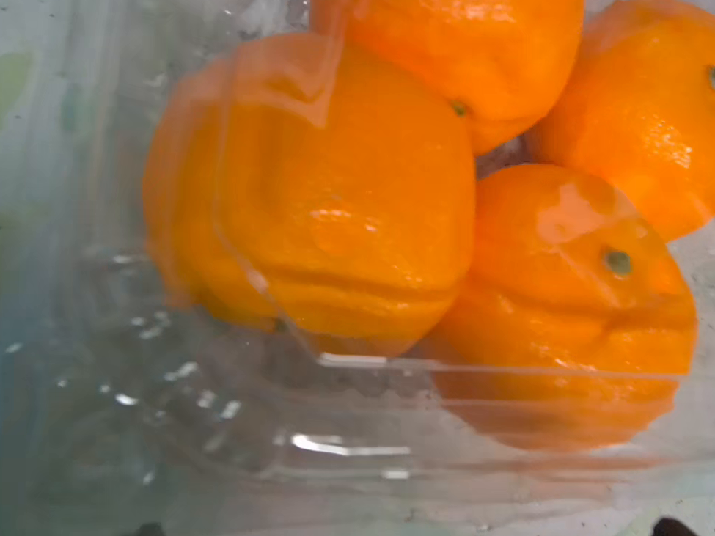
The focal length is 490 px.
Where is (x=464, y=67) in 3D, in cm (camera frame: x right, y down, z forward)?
(2.6, -4.5, 11.6)

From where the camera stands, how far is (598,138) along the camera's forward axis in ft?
0.442

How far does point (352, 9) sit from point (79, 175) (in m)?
0.087

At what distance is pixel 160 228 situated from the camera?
0.113m

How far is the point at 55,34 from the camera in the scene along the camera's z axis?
14.6 centimetres

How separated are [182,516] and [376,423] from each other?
0.058m

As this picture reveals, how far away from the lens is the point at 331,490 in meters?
0.153

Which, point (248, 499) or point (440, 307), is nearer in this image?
point (440, 307)

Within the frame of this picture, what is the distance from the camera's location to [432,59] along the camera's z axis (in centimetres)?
11.6

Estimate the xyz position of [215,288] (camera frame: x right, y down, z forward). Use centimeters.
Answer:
(-2.9, 0.4, 10.9)

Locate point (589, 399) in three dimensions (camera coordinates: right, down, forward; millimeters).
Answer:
(59, 31, 121)

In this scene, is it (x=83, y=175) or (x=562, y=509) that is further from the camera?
(x=562, y=509)

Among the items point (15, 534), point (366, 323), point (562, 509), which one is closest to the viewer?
point (366, 323)

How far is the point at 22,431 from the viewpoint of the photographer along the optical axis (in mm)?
135

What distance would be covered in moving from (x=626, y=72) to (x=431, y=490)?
0.134 metres

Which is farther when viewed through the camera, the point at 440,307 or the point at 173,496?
the point at 173,496

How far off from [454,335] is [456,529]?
73mm

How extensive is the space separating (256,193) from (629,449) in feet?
0.553

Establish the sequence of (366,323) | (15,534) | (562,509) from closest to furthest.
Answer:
(366,323), (15,534), (562,509)

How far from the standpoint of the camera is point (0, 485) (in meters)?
0.135

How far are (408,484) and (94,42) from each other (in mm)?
156

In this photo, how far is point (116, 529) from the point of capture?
0.138 m

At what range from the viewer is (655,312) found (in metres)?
0.122
